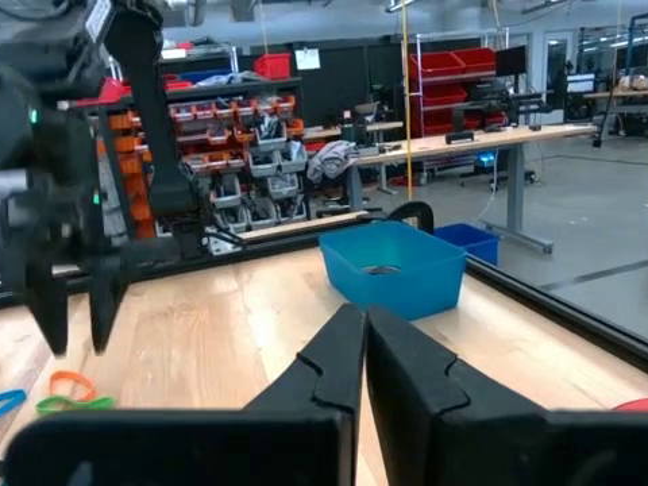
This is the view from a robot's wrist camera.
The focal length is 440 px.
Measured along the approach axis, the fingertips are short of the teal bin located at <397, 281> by 33.3 cm.
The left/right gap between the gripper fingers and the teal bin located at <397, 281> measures 7.6 cm to the right.
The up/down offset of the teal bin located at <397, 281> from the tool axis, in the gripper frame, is 14.7 cm down.
